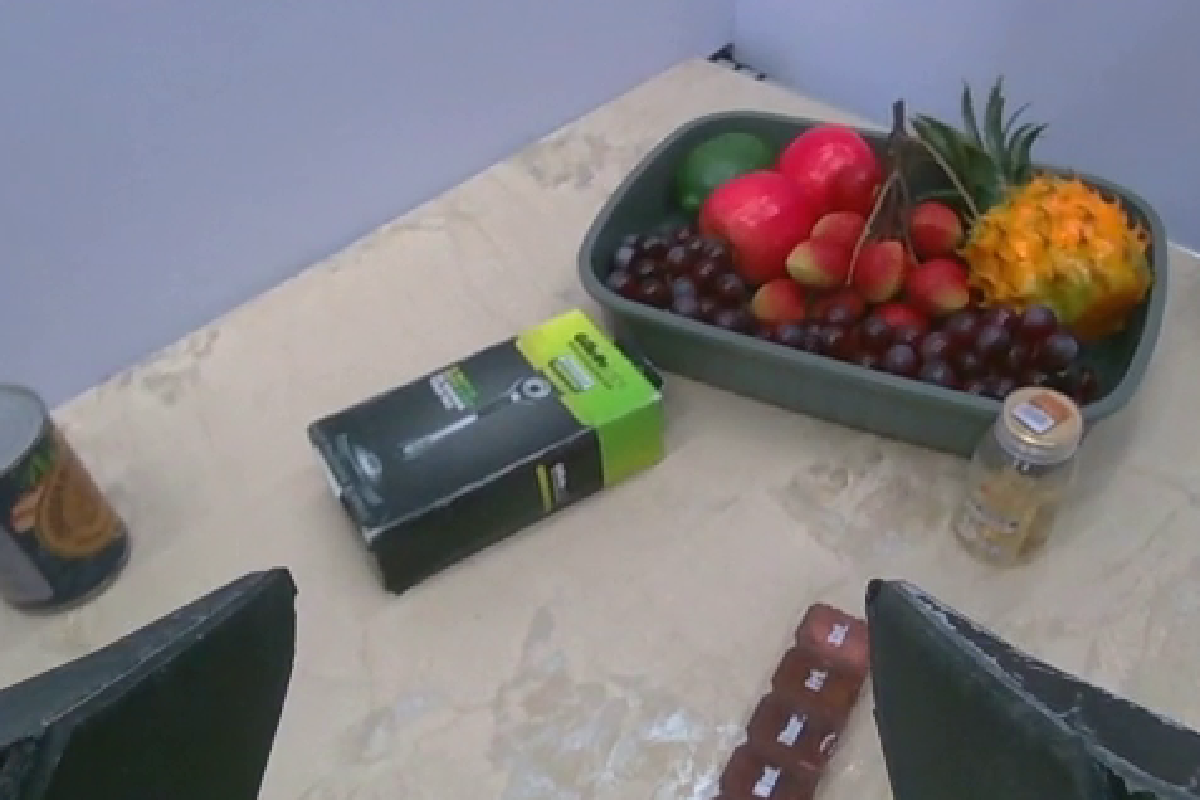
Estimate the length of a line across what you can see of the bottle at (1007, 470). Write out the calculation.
Actual size ≈ 4.8 cm
Opposite edges: (973, 456), (1063, 494)
Size in the image = √((1063 - 973)² + (494 - 456)²) = 98 px
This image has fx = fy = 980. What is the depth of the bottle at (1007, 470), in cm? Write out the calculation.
Depth = focal length · actual size / size in the image = 980 · 4.8 / 98 = 48.0 cm
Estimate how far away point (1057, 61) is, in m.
0.765
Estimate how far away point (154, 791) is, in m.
0.102
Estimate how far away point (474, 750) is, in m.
0.477
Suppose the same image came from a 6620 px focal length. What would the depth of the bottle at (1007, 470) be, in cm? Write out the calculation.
Depth = focal length · actual size / size in the image = 6620 · 4.8 / 98 = 324.2 cm
